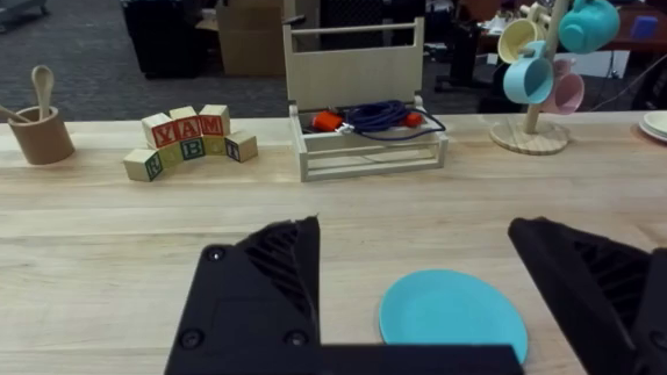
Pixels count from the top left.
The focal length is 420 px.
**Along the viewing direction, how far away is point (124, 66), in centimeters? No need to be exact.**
The camera is 314cm from point (124, 66).

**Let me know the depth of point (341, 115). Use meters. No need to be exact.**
Point (341, 115) sits about 0.58m away.

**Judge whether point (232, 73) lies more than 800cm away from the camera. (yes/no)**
No

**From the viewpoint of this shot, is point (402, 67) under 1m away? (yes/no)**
Yes

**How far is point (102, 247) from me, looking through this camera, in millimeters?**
Depth: 423mm.

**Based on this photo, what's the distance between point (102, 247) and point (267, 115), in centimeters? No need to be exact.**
It comes to 215cm.

